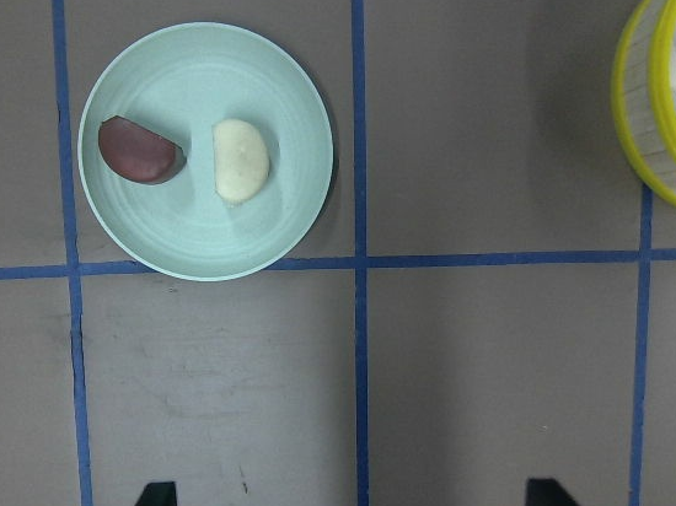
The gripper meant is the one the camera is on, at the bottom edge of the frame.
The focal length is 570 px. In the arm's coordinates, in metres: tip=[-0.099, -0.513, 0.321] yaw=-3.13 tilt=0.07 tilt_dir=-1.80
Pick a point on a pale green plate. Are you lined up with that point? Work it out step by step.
Pale green plate: pixel (189, 77)
Where the gripper would land: (315, 339)
Error right in the image ~ -0.097 m
Error up in the image ~ 0.217 m
Image right, in the arm's axes = (cos(yaw), sin(yaw)) = (cos(-3.13), sin(-3.13)) = (-1.000, -0.012)
Image up, in the arm's axes = (-sin(yaw), cos(yaw)) = (0.012, -1.000)
Move = error right * image right + error up * image up = -0.097 * (-1.000, -0.012) + 0.217 * (0.012, -1.000) = (0.100, -0.216) m
Target = tip + move = (-0.099, -0.513) + (0.100, -0.216) = (0.001, -0.729) m
Distance to move = sqrt(0.100**2 + (-0.216)**2) = 0.238 m
Lined up (within 0.02 m)? 0.238 >= 0.02, so no
